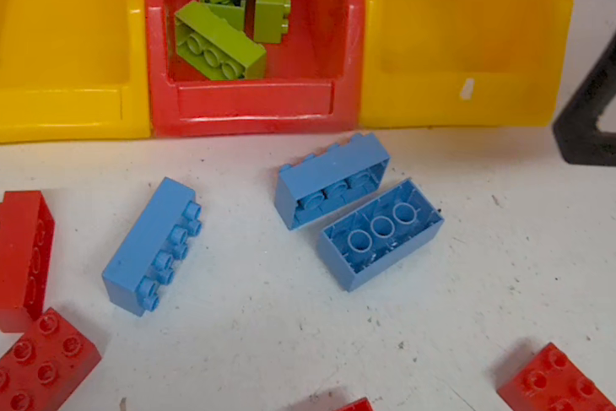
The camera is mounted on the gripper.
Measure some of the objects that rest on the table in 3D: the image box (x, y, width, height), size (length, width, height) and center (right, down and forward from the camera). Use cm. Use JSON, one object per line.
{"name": "blue toy brick", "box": [102, 178, 100, 138], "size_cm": [6.5, 2.7, 3.2], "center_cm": [-8.0, 2.6, 29.7]}
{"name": "blue toy brick", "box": [317, 180, 126, 111], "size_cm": [7.0, 3.7, 2.5], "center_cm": [3.9, 1.9, 32.5]}

